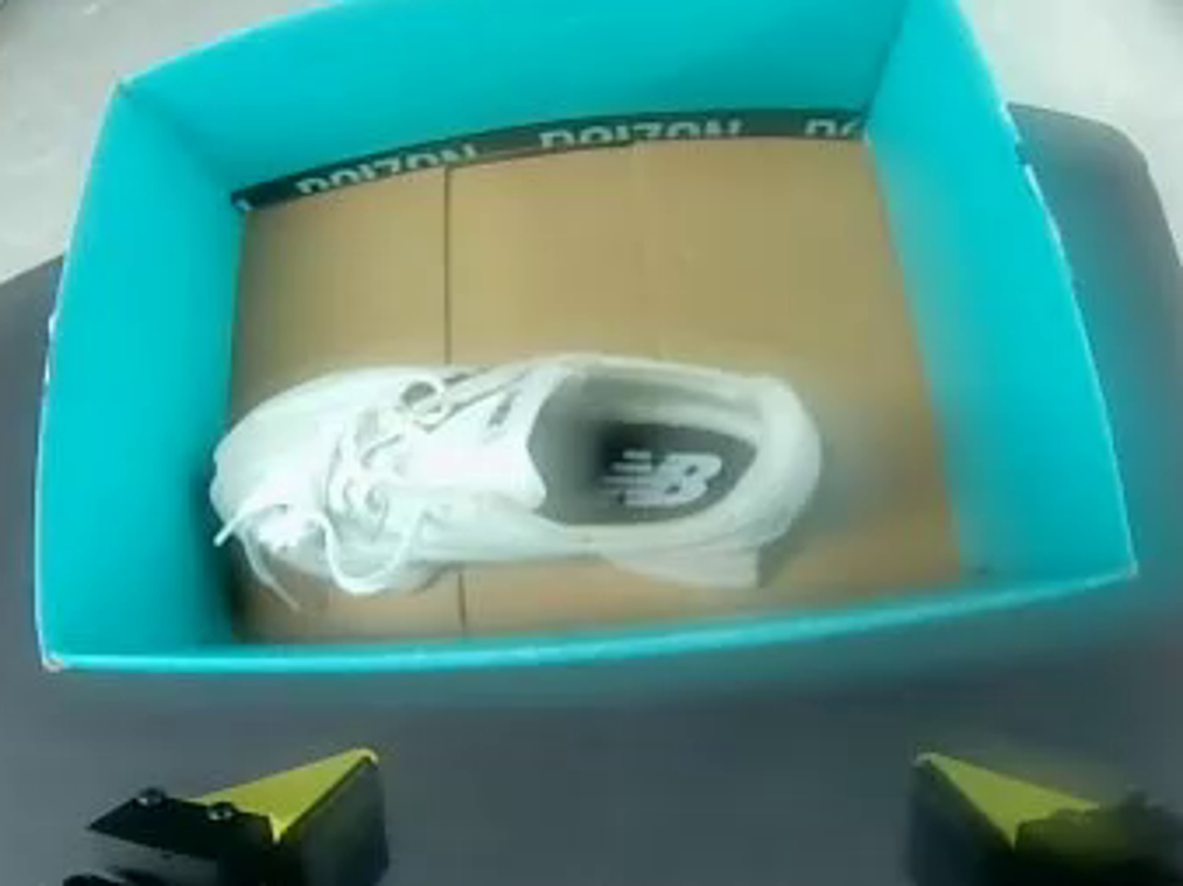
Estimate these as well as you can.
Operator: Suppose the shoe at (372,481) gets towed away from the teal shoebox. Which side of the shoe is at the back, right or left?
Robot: right
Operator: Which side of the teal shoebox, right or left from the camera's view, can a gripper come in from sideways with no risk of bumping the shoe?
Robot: right
